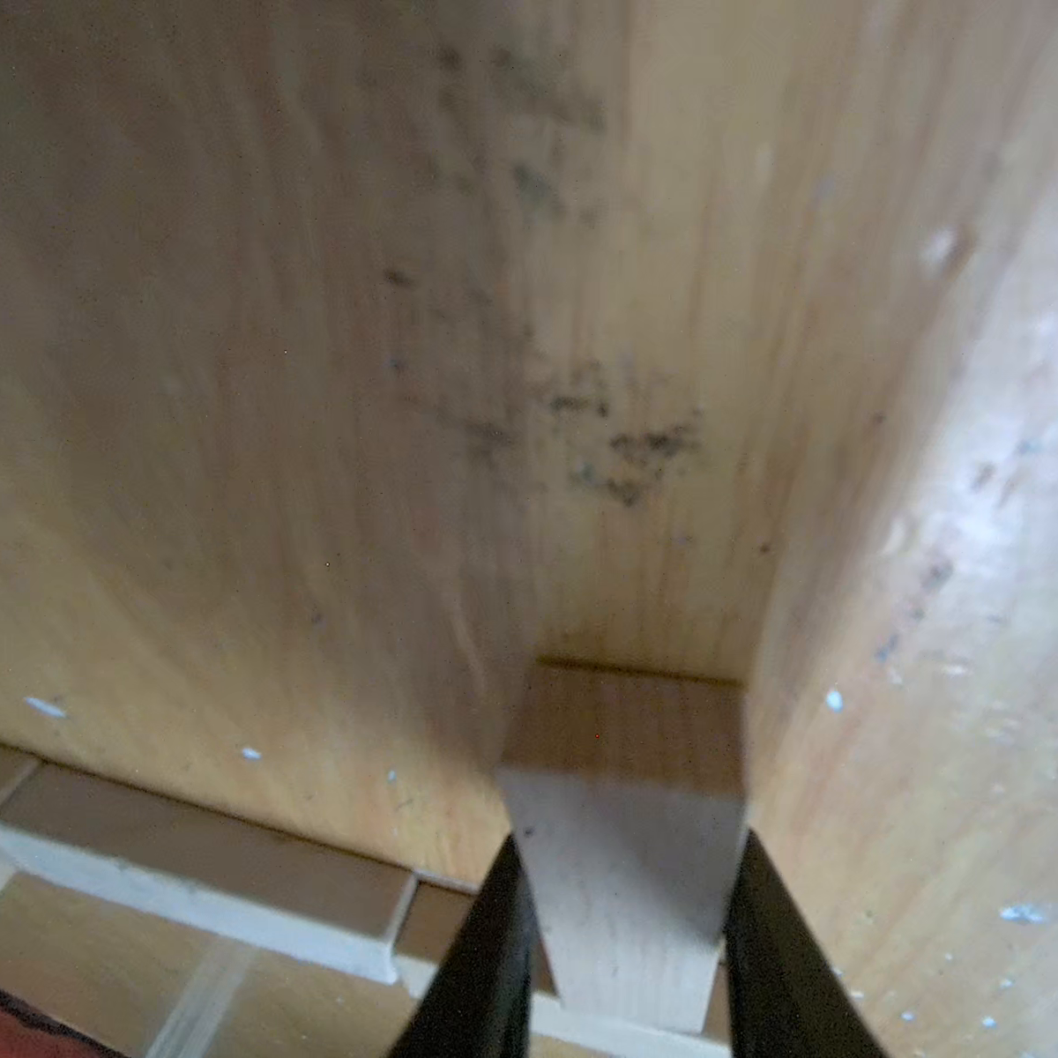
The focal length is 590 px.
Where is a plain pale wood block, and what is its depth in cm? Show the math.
Position in the image: (622, 758)
Endpoints: (516, 837), (738, 861)
Apparent size = √((738 - 516)² + (861 - 837)²) = 223 px
True size ≈ 2.7 cm
Distance = focal length × true size / apparent size = 590 × 2.7 / 223 = 7.1 cm
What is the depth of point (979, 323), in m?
0.04
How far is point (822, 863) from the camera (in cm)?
9.6
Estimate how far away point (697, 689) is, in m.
0.07
